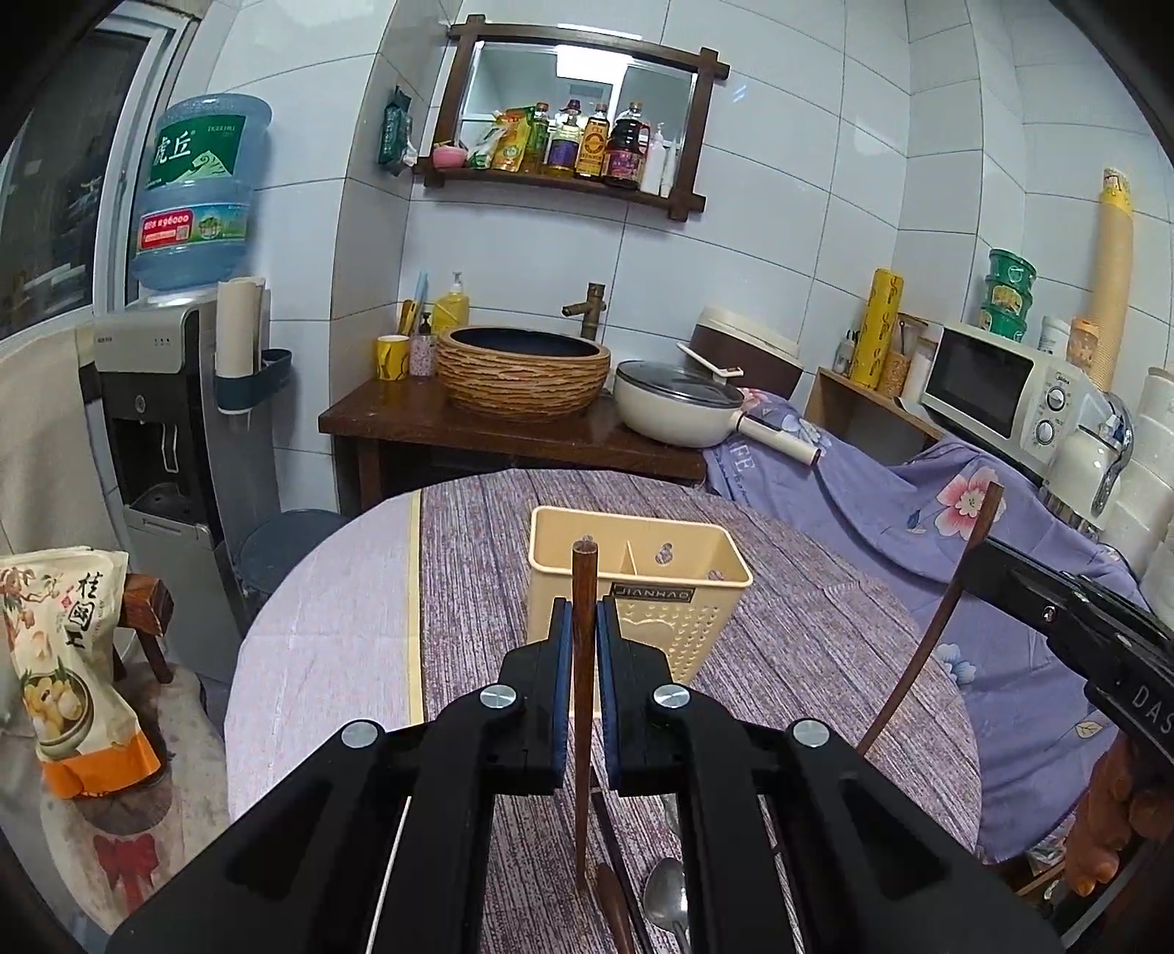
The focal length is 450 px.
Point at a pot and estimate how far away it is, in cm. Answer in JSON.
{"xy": [679, 404], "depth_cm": 83.6}
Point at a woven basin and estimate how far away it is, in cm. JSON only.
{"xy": [523, 375], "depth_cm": 81.3}
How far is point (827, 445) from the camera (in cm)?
86.8
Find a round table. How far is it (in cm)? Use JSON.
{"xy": [331, 624], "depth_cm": 35.8}
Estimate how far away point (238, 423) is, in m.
0.643
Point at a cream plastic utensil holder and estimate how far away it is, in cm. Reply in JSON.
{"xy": [646, 588], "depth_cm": 26.5}
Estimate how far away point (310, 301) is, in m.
0.729
